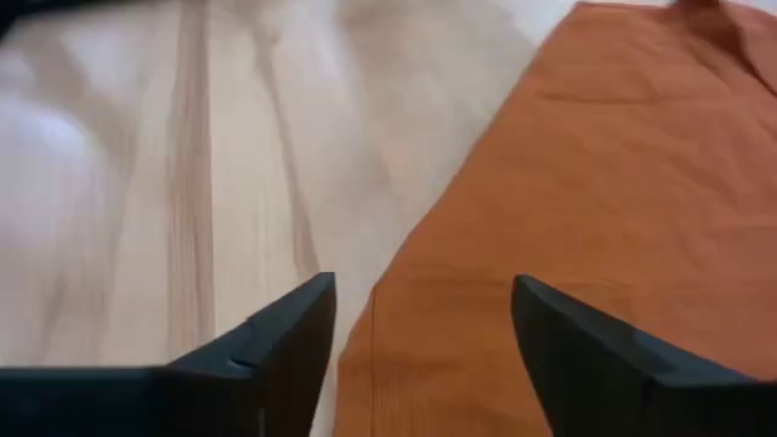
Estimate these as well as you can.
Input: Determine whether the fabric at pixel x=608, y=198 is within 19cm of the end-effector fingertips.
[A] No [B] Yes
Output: [B]
